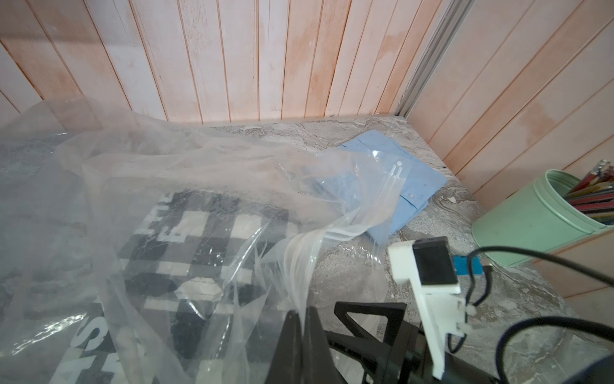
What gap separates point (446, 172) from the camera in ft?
1.86

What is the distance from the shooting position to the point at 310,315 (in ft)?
0.28

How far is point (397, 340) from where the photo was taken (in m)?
0.18

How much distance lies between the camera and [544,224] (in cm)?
34.8

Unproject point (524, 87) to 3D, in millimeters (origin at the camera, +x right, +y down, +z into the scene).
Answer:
(466, -212, 450)

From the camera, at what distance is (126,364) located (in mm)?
201

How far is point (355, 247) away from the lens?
393 mm

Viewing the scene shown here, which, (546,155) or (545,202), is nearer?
(545,202)

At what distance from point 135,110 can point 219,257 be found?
1.385 feet

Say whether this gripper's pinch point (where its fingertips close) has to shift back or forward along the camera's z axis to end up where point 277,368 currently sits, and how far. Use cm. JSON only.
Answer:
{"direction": "back", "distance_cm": 3.1}

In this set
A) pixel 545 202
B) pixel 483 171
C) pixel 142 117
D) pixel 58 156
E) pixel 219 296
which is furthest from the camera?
pixel 483 171

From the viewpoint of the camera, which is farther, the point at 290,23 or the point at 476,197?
the point at 476,197

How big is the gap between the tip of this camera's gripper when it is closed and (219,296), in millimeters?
183

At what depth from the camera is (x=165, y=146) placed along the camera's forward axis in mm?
457

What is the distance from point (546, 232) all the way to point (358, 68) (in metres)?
0.51

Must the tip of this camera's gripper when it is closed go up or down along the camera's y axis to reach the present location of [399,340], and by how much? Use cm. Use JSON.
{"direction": "down", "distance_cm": 6.4}

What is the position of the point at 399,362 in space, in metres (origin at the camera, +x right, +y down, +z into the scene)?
(0.073, 0.117, 0.162)

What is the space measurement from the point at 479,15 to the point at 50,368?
94.0 centimetres

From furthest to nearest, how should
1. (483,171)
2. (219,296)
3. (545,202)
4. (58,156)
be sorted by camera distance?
(483,171)
(58,156)
(545,202)
(219,296)

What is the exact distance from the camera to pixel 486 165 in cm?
53.6

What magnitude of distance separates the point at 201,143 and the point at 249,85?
177 millimetres

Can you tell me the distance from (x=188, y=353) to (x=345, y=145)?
1.610 feet

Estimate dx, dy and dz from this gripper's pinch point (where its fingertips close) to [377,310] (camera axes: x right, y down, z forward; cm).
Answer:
(8.2, 6.8, 14.0)

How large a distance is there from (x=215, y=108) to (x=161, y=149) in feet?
0.53

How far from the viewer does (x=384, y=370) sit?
0.532 feet

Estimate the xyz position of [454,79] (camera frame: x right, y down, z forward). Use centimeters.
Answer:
(40.6, -29.0, 57.2)

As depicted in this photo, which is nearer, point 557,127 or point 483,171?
point 557,127
